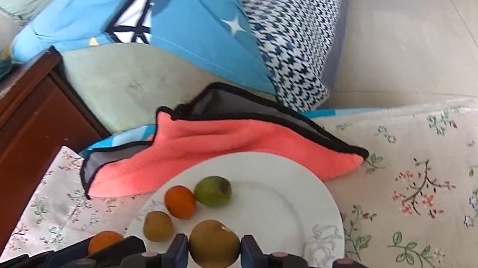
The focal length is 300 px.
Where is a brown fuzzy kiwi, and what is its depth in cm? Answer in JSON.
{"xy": [215, 245], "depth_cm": 13.1}
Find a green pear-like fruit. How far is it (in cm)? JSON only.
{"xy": [213, 191], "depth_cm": 26.1}
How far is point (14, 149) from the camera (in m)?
0.373
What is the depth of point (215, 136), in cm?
30.9
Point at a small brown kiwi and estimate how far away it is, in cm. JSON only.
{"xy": [158, 227], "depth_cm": 26.5}
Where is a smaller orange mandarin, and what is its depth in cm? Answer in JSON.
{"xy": [179, 201], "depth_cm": 26.8}
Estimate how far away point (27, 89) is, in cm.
37.1
